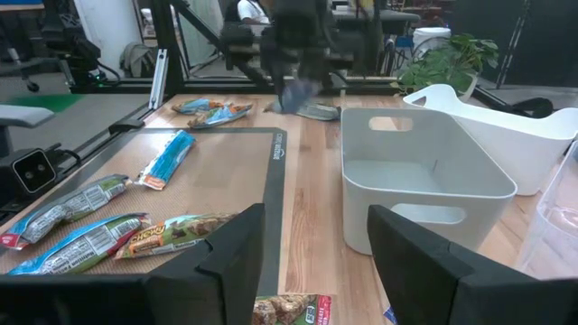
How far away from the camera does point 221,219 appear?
0.300 meters

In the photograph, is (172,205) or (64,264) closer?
(64,264)

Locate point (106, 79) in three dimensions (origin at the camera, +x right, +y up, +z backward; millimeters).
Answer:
(-503, 230, -796)

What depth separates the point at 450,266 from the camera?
0.061 m

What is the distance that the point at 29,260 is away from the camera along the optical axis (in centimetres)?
24.9

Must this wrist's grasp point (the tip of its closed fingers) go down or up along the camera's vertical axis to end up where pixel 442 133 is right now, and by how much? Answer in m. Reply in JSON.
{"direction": "up", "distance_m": 0.059}

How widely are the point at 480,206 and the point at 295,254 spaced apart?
0.535ft

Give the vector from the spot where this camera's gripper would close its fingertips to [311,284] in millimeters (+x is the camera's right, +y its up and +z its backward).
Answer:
(8, -86, -144)

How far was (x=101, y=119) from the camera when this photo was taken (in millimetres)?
618

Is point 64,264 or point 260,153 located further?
point 260,153

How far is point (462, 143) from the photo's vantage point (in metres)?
0.339

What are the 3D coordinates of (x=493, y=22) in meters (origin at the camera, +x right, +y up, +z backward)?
(2.482, 1.731, -3.542)

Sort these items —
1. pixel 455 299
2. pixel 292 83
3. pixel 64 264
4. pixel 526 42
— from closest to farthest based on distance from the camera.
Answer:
pixel 455 299, pixel 64 264, pixel 292 83, pixel 526 42

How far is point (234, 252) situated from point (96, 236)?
0.265 m

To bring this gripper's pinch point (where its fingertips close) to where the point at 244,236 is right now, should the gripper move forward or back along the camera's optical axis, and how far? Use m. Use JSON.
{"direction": "back", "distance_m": 0.032}

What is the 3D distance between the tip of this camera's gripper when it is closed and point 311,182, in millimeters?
284

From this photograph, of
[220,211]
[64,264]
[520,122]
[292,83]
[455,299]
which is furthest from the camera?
[520,122]

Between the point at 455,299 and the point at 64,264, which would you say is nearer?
the point at 455,299

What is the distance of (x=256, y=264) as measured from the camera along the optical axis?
0.293 ft

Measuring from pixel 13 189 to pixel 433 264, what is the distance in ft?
1.473

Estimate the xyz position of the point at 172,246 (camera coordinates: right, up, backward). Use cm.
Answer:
(-11.2, -8.0, -28.1)

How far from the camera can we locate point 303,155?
456 mm

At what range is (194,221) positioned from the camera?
29.0 cm

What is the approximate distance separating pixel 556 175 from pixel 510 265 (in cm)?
9.0

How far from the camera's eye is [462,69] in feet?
1.934

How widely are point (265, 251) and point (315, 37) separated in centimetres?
25.9
